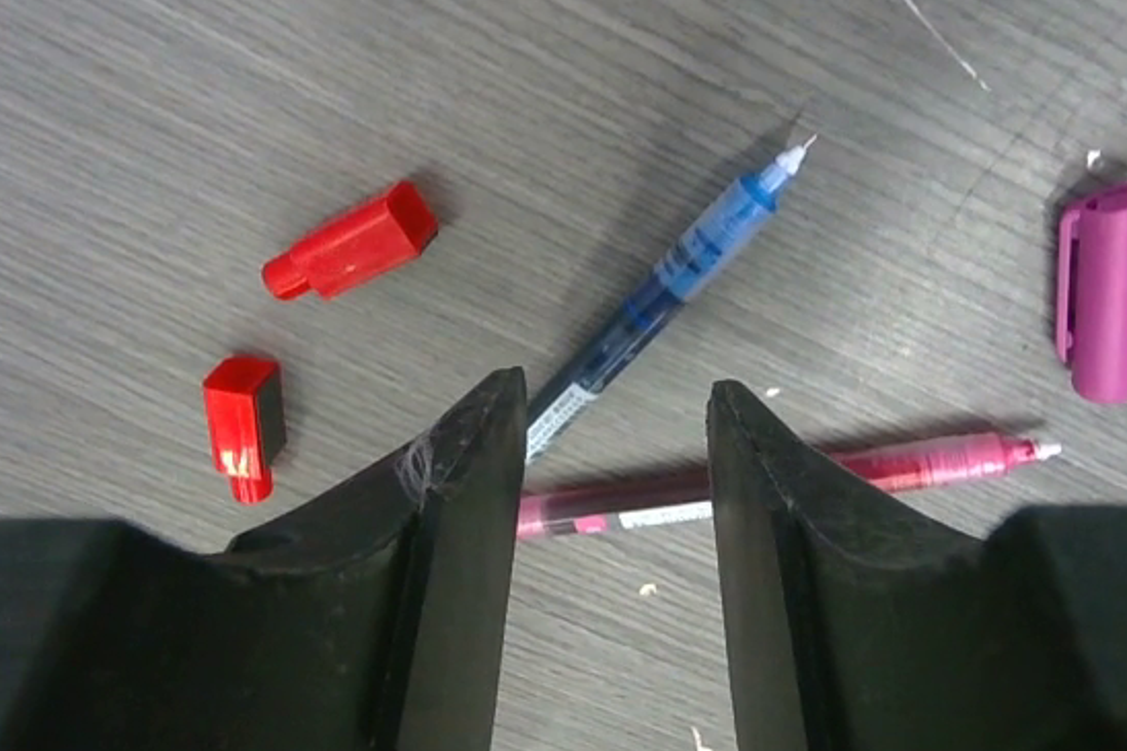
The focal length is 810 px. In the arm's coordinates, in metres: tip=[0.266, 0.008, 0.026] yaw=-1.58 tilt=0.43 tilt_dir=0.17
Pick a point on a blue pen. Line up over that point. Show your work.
Blue pen: pixel (671, 291)
Going straight down, the gripper lands at: (612, 359)
Gap right in the picture ≈ 0.011 m
Gap up in the picture ≈ 0.015 m
Picture right, in the arm's axes = (cos(yaw), sin(yaw)) = (cos(-1.58), sin(-1.58)) = (-0.009, -1.000)
Picture up, in the arm's axes = (-sin(yaw), cos(yaw)) = (1.000, -0.009)
Move = gap right × picture right + gap up × picture up = 0.011 × (-0.009, -1.000) + 0.015 × (1.000, -0.009) = (0.015, -0.011) m
Target = tip + move = (0.266, 0.008) + (0.015, -0.011) = (0.281, -0.003) m
Length of the move = √(0.015² + (-0.011)²) = 0.019 m
Already lined up (within 0.02 m)? 0.019 < 0.02, so yes
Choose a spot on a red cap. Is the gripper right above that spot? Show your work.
Red cap: pixel (348, 245)
Going straight down, the gripper lands at: (612, 359)
Gap right in the picture ≈ -0.048 m
Gap up in the picture ≈ 0.024 m
Picture right, in the arm's axes = (cos(yaw), sin(yaw)) = (cos(-1.58), sin(-1.58)) = (-0.009, -1.000)
Picture up, in the arm's axes = (-sin(yaw), cos(yaw)) = (1.000, -0.009)
Move = gap right × picture right + gap up × picture up = -0.048 × (-0.009, -1.000) + 0.024 × (1.000, -0.009) = (0.024, 0.048) m
Target = tip + move = (0.266, 0.008) + (0.024, 0.048) = (0.290, 0.056) m
Length of the move = √(0.024² + 0.048²) = 0.054 m
Lined up (within 0.02 m)? 0.054 ≥ 0.02, so no
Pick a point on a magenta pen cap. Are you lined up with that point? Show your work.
Magenta pen cap: pixel (1107, 295)
Going straight down, the gripper lands at: (612, 359)
Gap right in the picture ≈ 0.087 m
Gap up in the picture ≈ 0.020 m
Picture right, in the arm's axes = (cos(yaw), sin(yaw)) = (cos(-1.58), sin(-1.58)) = (-0.009, -1.000)
Picture up, in the arm's axes = (-sin(yaw), cos(yaw)) = (1.000, -0.009)
Move = gap right × picture right + gap up × picture up = 0.087 × (-0.009, -1.000) + 0.020 × (1.000, -0.009) = (0.019, -0.087) m
Target = tip + move = (0.266, 0.008) + (0.019, -0.087) = (0.285, -0.079) m
Length of the move = √(0.019² + (-0.087)²) = 0.089 m
Lined up (within 0.02 m)? 0.089 ≥ 0.02, so no
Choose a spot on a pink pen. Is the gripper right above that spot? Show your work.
Pink pen: pixel (924, 463)
Going straight down, the gripper lands at: (612, 359)
Gap right in the picture ≈ 0.063 m
Gap up in the picture ≈ -0.022 m
Picture right, in the arm's axes = (cos(yaw), sin(yaw)) = (cos(-1.58), sin(-1.58)) = (-0.009, -1.000)
Picture up, in the arm's axes = (-sin(yaw), cos(yaw)) = (1.000, -0.009)
Move = gap right × picture right + gap up × picture up = 0.063 × (-0.009, -1.000) + (-0.022) × (1.000, -0.009) = (-0.023, -0.063) m
Target = tip + move = (0.266, 0.008) + (-0.023, -0.063) = (0.243, -0.055) m
Length of the move = √((-0.023)² + (-0.063)²) = 0.067 m
Lined up (within 0.02 m)? 0.067 ≥ 0.02, so no
